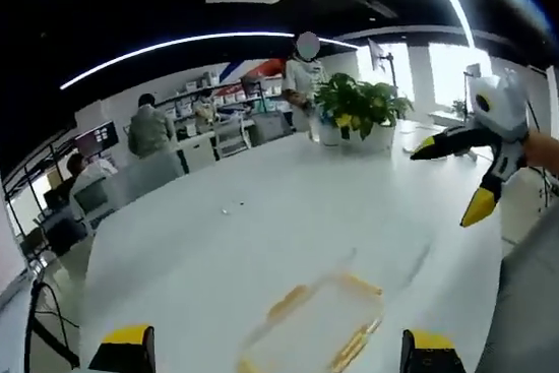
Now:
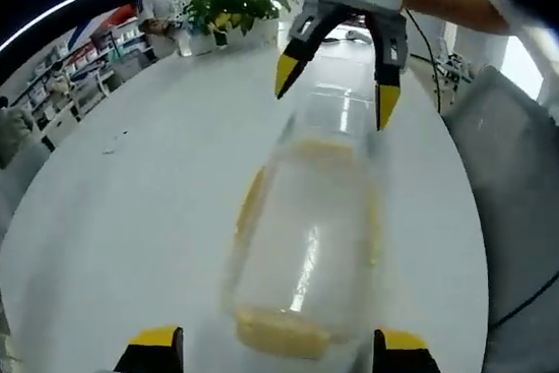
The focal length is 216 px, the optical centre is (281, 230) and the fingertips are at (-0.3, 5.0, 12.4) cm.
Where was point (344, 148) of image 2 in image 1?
[374, 289]
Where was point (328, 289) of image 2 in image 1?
out of view
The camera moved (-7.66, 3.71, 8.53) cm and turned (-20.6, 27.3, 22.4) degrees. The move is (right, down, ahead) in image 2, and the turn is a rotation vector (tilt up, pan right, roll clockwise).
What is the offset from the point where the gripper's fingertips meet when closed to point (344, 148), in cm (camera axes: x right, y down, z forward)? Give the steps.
Match in image 1: (374, 289)
Lens distortion: too large to triangulate
Depth: about 23.3 cm
Right of the camera: about 7.3 cm
Down from the camera: about -9.6 cm
Offset = (right, down, depth) - fingertips = (7.3, -9.6, 23.3) - (-0.3, 5.0, 12.4) = (7.6, -14.6, 10.9) cm
Is that point where the fingertips would close? no
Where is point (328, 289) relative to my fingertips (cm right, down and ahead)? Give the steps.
Match in image 1: out of view, so can't triangulate
Depth: about 15.7 cm
Right of the camera: about 3.6 cm
Down from the camera: about 4.4 cm
Offset = (right, down, depth) - fingertips = (3.6, 4.4, 15.7) - (-0.3, 5.0, 12.4) = (3.9, -0.6, 3.3) cm
Is that point where the fingertips would close? no
